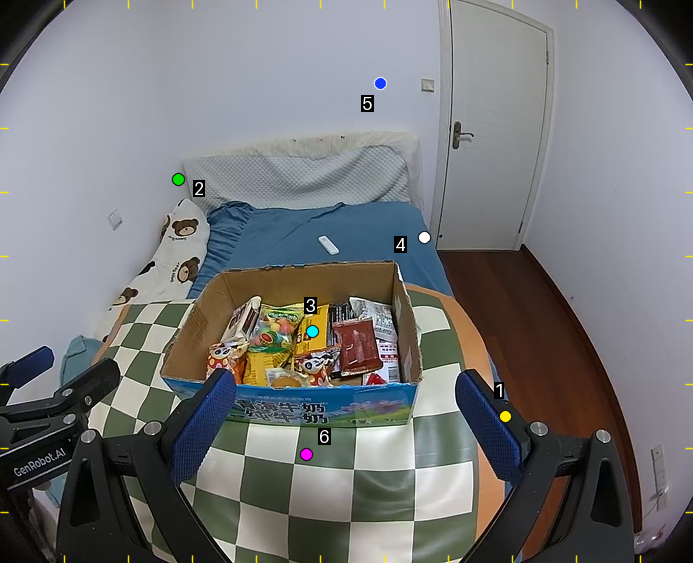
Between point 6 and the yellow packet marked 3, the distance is 18.6 cm.
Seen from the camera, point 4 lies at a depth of 124.4 cm.
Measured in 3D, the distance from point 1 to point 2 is 183.3 cm.
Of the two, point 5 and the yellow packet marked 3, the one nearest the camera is the yellow packet marked 3.
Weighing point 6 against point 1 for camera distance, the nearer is point 1.
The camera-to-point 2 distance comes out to 131.9 cm.
